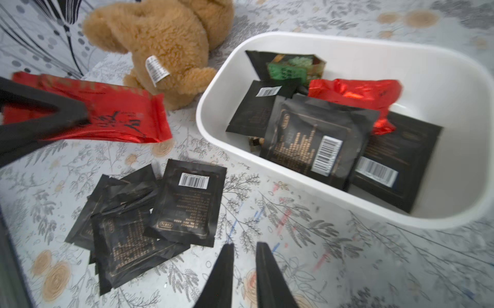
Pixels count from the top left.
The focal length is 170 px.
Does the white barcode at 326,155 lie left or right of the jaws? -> right
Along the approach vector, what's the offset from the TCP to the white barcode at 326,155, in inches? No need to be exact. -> 3
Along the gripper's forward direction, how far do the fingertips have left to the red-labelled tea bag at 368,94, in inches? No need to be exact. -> 5
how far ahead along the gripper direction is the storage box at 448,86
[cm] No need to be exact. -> 11
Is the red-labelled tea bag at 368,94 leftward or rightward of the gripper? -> right
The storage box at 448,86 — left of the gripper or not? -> no
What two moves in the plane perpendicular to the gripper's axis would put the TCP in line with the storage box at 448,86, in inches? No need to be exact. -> 7 to the right; 3 up
